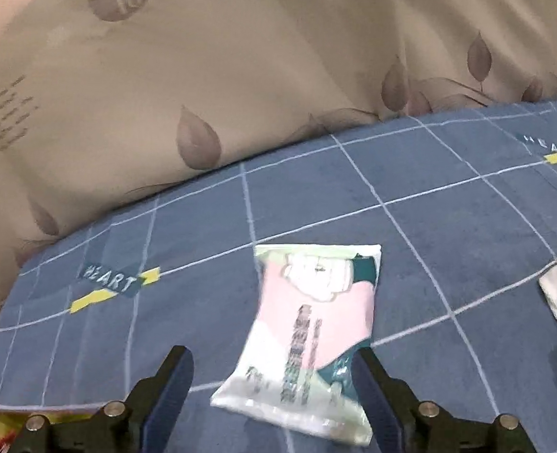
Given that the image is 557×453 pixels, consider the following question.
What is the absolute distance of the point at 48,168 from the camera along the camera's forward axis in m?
0.304

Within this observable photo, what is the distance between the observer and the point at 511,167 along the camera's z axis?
10.03 inches

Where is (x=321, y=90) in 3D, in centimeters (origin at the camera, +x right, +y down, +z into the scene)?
(5.3, -17.2, 34.1)

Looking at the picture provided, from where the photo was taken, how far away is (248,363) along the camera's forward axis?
5.65 inches

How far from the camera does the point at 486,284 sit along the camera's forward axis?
0.560ft

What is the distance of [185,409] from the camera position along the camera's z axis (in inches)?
6.28

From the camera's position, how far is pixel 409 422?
61 mm

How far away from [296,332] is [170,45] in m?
0.317

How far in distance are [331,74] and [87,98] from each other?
293mm

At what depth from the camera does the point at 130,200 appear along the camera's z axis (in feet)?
1.221

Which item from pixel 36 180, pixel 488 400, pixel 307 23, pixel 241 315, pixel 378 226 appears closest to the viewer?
pixel 488 400

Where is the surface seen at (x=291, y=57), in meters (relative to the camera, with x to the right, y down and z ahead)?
(0.017, -0.203, 0.310)

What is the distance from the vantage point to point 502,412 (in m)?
0.106

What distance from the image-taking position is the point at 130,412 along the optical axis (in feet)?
0.205

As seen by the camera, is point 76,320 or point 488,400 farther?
point 76,320

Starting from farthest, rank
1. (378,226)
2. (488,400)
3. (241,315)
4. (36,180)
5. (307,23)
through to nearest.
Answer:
1. (36,180)
2. (307,23)
3. (378,226)
4. (241,315)
5. (488,400)

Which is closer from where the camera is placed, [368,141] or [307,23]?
[307,23]

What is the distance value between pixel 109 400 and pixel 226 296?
0.435ft

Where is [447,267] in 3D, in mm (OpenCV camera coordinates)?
(126, 27, 192)

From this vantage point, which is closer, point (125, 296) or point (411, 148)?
point (125, 296)

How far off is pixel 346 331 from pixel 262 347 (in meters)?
0.045

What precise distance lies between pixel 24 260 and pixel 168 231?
1.218 ft

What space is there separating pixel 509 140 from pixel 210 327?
1.380 ft
